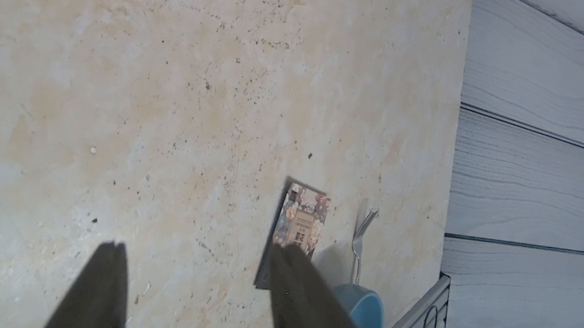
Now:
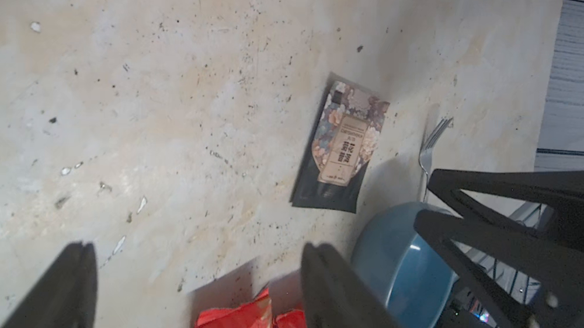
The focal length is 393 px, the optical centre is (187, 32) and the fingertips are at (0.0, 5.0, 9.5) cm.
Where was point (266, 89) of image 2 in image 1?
[242, 190]
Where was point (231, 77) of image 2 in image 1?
[218, 182]
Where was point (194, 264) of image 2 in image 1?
out of view
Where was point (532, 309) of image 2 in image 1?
out of view
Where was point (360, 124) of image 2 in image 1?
[309, 217]
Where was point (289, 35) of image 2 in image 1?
[260, 148]
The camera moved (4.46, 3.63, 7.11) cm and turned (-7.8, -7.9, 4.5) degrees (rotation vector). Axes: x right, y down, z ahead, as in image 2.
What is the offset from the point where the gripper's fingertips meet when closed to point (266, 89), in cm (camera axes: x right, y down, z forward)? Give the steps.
Same point in image 1: (242, 190)
Lens distortion: small, but non-square pixels can throw off triangulation
Estimated depth ≈ 24.2 cm
Right of the camera ≈ 4.9 cm
Down from the camera ≈ 3.3 cm
Offset = (right, down, depth) − fingertips = (4.9, 3.3, 24.2) − (0.0, 5.0, 9.5) = (4.9, -1.7, 14.7) cm
Between the fingers? no
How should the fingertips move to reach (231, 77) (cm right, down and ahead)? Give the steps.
Same point in image 1: (218, 182)
Lens distortion: small
Without the rotation = (218, 182) rotated by (7.8, 7.9, -4.5) degrees = (281, 121)
Shift in x = 281 − 231 = 50 px
Pixels from centre = 281 − 187 = 94 px
Depth = (focal length × move right − pixels from centre × move ahead) / shift = (393 × 4.46 − 94 × 7.11) / 50 = (1752.78 − 668.34) / 50 = 1084.44 / 50 = 21.7 cm
Right of the camera ≈ 2.4 cm
Down from the camera ≈ 2.3 cm
Offset = (right, down, depth) − fingertips = (2.4, 2.3, 21.7) − (0.0, 5.0, 9.5) = (2.4, -2.7, 12.2) cm
Between the fingers? no
